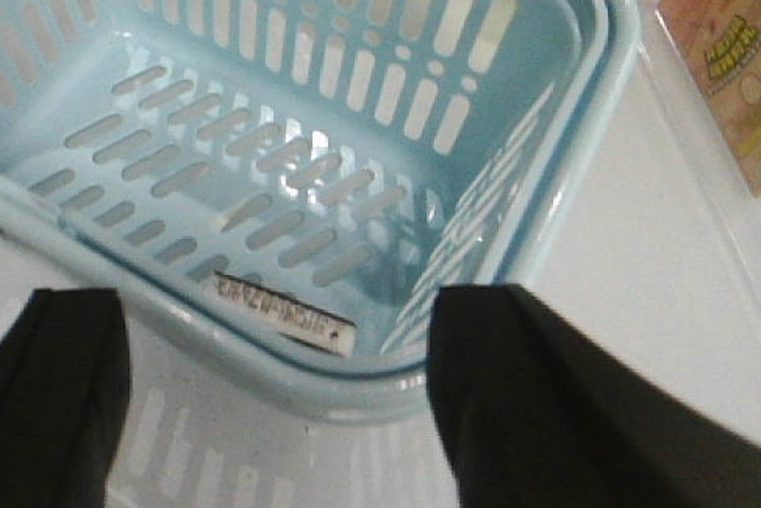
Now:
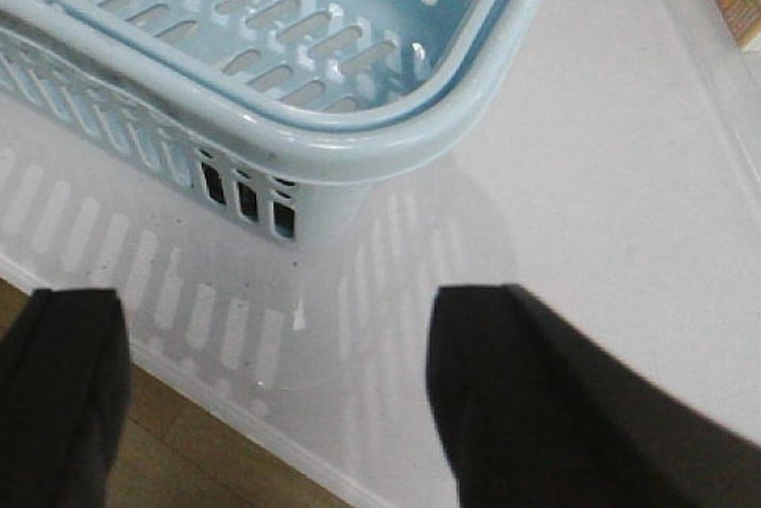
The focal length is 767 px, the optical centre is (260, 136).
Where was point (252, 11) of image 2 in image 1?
[263, 153]
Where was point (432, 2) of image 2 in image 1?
[444, 152]
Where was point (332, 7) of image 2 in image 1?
[343, 149]
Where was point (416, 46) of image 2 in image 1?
[429, 192]
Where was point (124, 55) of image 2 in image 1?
[137, 292]
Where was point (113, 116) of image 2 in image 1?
hidden
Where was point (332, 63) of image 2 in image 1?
[343, 209]
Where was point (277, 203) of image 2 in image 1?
hidden
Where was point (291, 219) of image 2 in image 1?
hidden
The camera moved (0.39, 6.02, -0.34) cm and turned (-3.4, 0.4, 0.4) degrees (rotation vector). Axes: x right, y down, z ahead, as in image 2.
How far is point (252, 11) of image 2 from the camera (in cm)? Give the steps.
Same point in image 1: (263, 153)
Lens distortion: small
With the camera's turn undone = (263, 153) rotated by (3.4, -0.4, -0.4) degrees = (258, 107)
Disparity in y = 107 - 11 = 96 px
Pixels from centre = 107 - 136 = -29 px
Depth = (focal length * move down - pixels from centre * move ahead) / disparity = (767 * 6.02 - (-29) * (-0.34)) / 96 = (4617.34 - 9.86) / 96 = 4607.48 / 96 = 48.0 cm
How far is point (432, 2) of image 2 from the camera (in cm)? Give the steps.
Same point in image 1: (444, 152)
Lens distortion: small
With the camera's turn undone = (444, 152) rotated by (3.4, -0.4, -0.4) degrees = (438, 105)
Disparity in y = 105 - 2 = 103 px
Pixels from centre = 105 - 136 = -31 px
Depth = (focal length * move down - pixels from centre * move ahead) / disparity = (767 * 6.02 - (-31) * (-0.34)) / 103 = (4617.34 - 10.54) / 103 = 4606.8 / 103 = 44.7 cm
